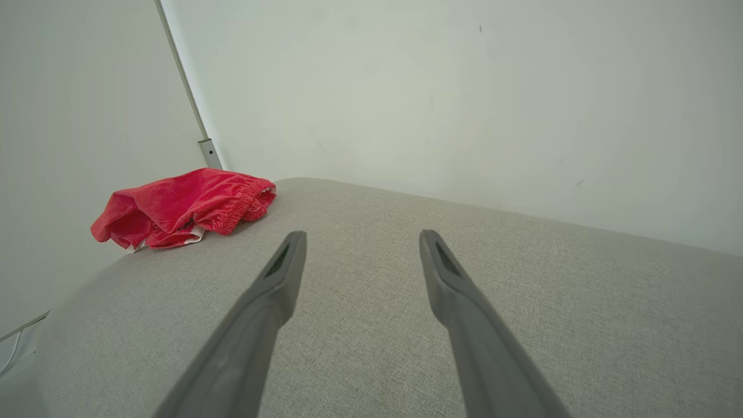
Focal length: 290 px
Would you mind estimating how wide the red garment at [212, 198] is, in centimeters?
About 10.1 cm, judging by the image.
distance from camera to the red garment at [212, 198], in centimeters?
Roughly 40.9 cm.
